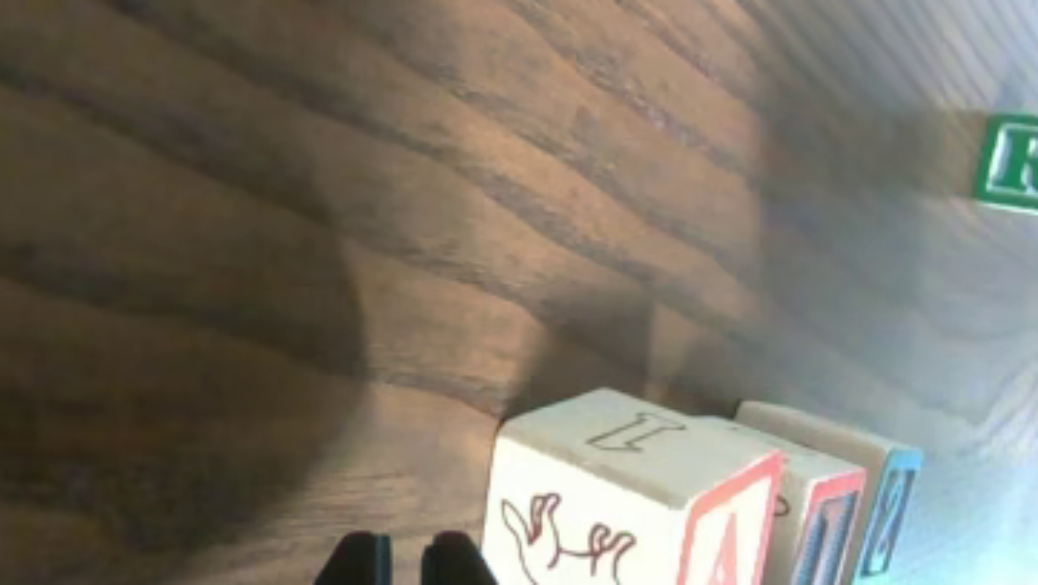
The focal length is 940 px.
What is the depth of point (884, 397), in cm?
28.0
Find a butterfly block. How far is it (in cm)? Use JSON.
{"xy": [632, 483], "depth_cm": 11.8}
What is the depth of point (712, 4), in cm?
15.4
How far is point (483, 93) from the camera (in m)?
0.116
